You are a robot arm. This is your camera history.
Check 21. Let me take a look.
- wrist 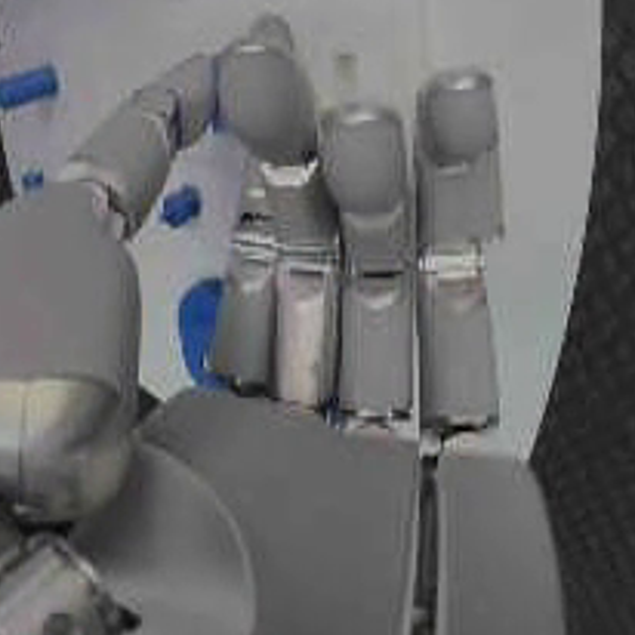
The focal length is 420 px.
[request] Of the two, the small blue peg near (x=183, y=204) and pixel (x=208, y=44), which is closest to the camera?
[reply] Pixel (x=208, y=44).
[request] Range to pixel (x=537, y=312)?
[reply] 14.0 cm.
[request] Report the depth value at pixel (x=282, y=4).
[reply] 12.9 cm.
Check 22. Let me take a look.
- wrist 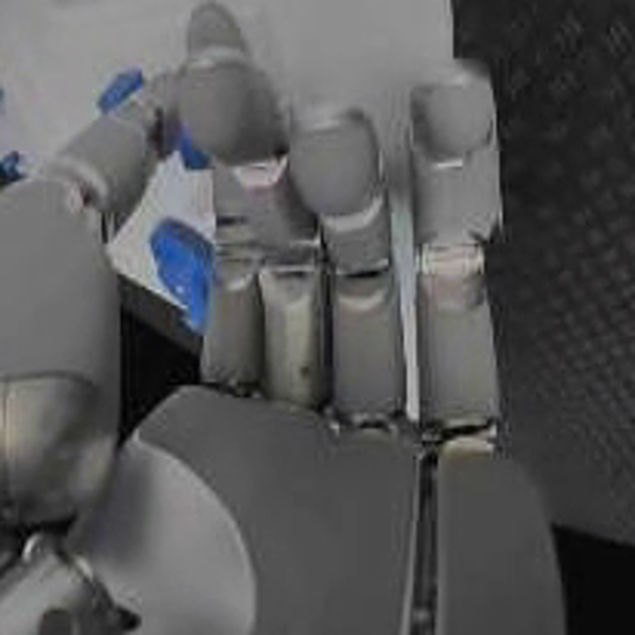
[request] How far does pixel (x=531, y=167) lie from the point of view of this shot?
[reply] 11.6 cm.
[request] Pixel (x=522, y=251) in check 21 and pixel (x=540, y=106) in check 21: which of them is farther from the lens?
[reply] Pixel (x=522, y=251) in check 21.
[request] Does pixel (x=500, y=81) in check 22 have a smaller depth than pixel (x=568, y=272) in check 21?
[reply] Yes.
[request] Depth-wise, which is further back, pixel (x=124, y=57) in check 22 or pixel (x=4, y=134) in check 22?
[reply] Pixel (x=4, y=134) in check 22.
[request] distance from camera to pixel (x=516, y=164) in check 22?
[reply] 11.8 cm.
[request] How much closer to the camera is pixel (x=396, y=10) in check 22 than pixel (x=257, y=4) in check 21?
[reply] 3.9 cm.
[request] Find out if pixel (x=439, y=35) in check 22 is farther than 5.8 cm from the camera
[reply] Yes.
